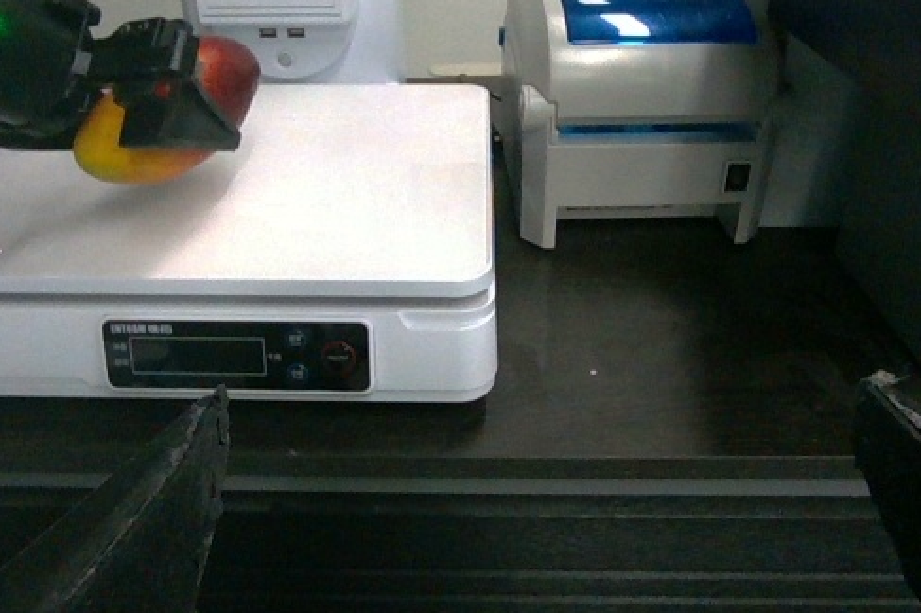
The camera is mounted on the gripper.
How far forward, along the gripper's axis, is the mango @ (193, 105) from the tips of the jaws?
about 26.9 cm
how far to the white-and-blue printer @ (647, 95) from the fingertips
about 42.9 cm
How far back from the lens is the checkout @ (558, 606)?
about 42.8 cm
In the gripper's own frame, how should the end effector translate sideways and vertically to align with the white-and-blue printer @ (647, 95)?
right 10.4 cm, then down 9.7 cm
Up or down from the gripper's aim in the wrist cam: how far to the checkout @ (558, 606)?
down 32.0 cm
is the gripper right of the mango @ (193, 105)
yes
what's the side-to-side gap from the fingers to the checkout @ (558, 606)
right 4.1 cm
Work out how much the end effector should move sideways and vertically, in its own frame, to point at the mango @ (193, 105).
left 14.1 cm, then down 5.5 cm
